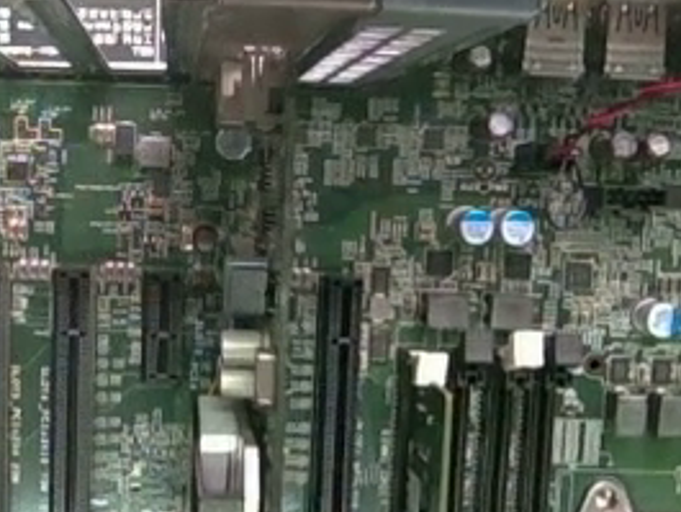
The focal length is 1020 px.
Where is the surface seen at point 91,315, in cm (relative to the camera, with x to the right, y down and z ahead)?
(-5.8, 1.4, 23.1)

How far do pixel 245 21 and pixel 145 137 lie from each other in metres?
0.094

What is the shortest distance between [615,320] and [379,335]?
0.057 metres

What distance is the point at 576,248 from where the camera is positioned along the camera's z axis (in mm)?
249

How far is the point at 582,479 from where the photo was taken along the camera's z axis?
0.253 meters

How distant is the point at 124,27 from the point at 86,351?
0.318 feet

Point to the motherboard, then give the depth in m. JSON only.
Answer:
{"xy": [412, 279], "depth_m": 0.243}

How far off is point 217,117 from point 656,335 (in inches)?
4.63

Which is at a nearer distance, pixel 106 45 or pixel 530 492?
pixel 106 45

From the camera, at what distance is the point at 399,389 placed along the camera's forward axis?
0.798ft

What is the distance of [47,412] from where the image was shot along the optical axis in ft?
0.759

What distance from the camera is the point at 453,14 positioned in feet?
0.427

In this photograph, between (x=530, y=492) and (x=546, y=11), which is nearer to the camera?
(x=546, y=11)

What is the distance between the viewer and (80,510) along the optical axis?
0.766ft

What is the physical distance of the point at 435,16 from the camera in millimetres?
132

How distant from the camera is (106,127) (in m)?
0.229

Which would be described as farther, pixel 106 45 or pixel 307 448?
pixel 307 448

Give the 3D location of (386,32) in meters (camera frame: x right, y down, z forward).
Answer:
(0.006, -0.032, 0.149)
